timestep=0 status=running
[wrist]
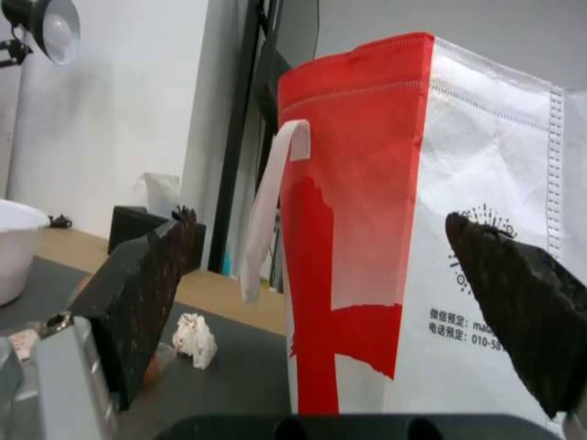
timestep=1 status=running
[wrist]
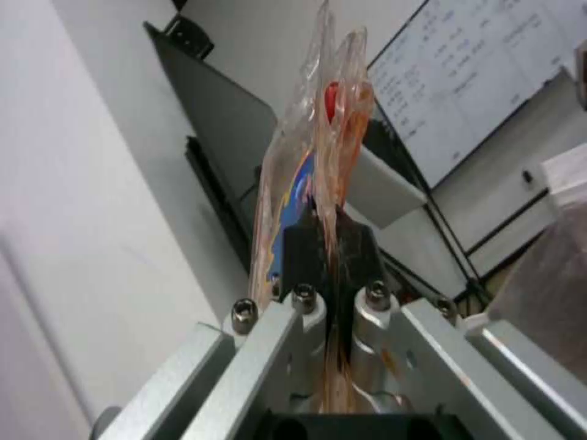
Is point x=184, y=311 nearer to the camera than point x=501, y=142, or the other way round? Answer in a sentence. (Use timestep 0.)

Between point x=501, y=142 and point x=184, y=311, the one that comes first in depth is point x=501, y=142.

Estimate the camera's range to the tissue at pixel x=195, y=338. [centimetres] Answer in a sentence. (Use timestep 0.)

The picture puts the tissue at pixel x=195, y=338 at a depth of 41.7 centimeters.

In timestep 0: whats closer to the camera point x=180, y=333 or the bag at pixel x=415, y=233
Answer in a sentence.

Of point x=180, y=333 and the bag at pixel x=415, y=233, the one in front from the camera's view is the bag at pixel x=415, y=233.

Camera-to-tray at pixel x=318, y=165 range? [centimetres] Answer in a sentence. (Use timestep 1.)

The distance from the camera to the tray at pixel x=318, y=165 comes out to 13.1 centimeters.

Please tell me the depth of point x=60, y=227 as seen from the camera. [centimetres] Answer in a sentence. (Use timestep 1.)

Point x=60, y=227 has a depth from the camera of 90.8 centimeters.

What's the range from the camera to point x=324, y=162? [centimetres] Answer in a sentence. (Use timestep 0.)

Looking through the camera, point x=324, y=162 is about 22.2 centimeters away.

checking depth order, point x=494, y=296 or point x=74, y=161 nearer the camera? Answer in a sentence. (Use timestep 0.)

Looking at point x=494, y=296 and point x=74, y=161, the camera sits closer to point x=494, y=296.

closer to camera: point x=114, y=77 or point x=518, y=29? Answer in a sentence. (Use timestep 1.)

Looking at point x=114, y=77 and point x=518, y=29, the camera sits closer to point x=114, y=77.

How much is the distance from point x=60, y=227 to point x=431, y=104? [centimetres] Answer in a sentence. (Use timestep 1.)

The direct distance between point x=60, y=227 and point x=431, y=104 works out to 256.2 centimeters.

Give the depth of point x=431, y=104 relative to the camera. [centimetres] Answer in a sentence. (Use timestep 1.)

Along the camera's viewing axis, point x=431, y=104 is 249.2 centimeters out.

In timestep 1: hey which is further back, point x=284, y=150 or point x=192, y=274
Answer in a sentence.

Of point x=284, y=150 and point x=192, y=274, the one with the larger depth is point x=192, y=274.

